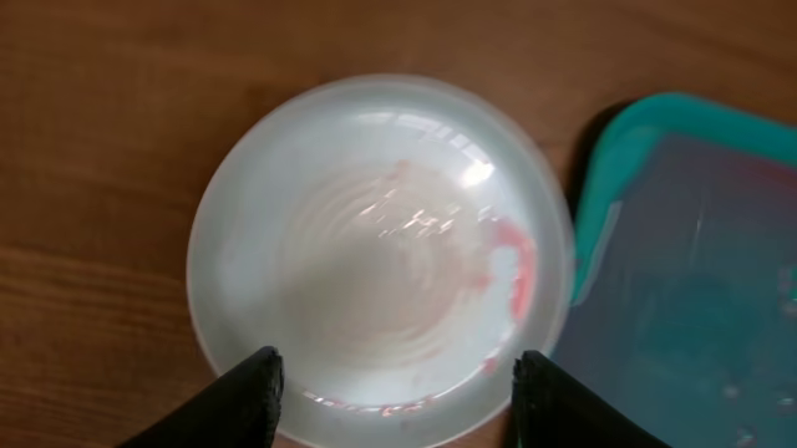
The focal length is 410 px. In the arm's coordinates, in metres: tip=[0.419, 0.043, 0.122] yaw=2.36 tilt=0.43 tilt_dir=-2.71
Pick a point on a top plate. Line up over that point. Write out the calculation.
Top plate: at (379, 249)
Where the gripper would land: (361, 273)
Error right in the image ~ 0.009 m
Error up in the image ~ 0.013 m
Image right, in the arm's axes = (cos(yaw), sin(yaw)) = (cos(2.36), sin(2.36)) = (-0.710, 0.704)
Image up, in the arm's axes = (-sin(yaw), cos(yaw)) = (-0.704, -0.710)
Move = error right * image right + error up * image up = 0.009 * (-0.710, 0.704) + 0.013 * (-0.704, -0.710) = (-0.016, -0.003) m
New position = tip + move = (0.419, 0.043) + (-0.016, -0.003) = (0.403, 0.040) m
Length of the move = sqrt((-0.016)**2 + (-0.003)**2) = 0.016 m
Lined up before moving (within 0.02 m)? 0.016 < 0.02, so yes
